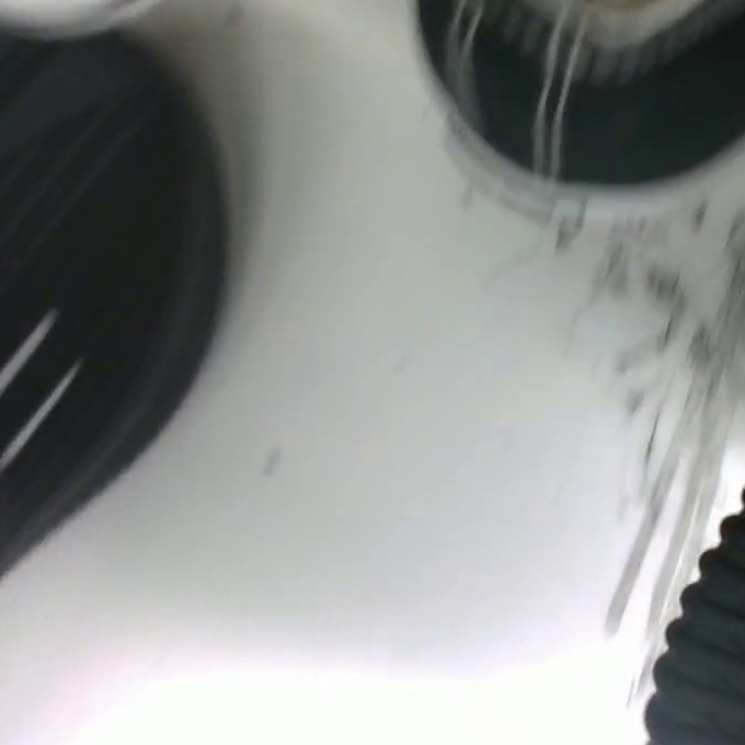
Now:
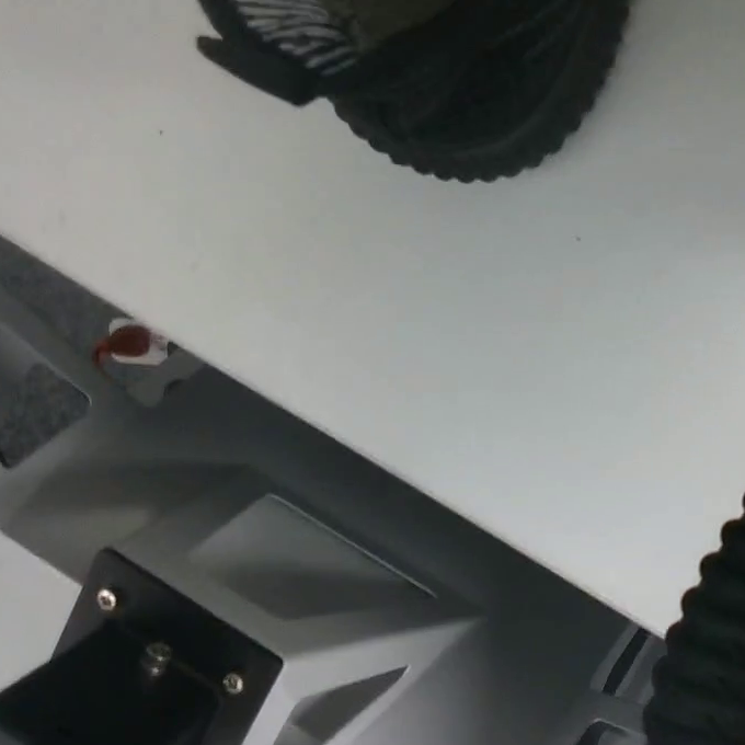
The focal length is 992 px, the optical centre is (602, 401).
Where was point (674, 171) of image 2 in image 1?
out of view
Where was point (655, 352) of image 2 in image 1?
out of view
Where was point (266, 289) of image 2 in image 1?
out of view
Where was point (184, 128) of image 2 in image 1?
out of view
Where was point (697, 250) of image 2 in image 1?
out of view
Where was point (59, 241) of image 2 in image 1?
out of view
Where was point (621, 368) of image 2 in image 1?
out of view
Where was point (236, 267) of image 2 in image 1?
out of view
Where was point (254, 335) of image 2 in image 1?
out of view
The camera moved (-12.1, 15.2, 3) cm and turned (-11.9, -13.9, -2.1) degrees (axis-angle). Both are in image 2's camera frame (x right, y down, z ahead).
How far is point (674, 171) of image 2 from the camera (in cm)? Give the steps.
Match in image 1: out of view, so can't triangulate
Depth by eye ≈ 29.3 cm
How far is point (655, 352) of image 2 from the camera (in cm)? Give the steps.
Match in image 1: out of view, so can't triangulate
Depth by eye ≈ 30.3 cm
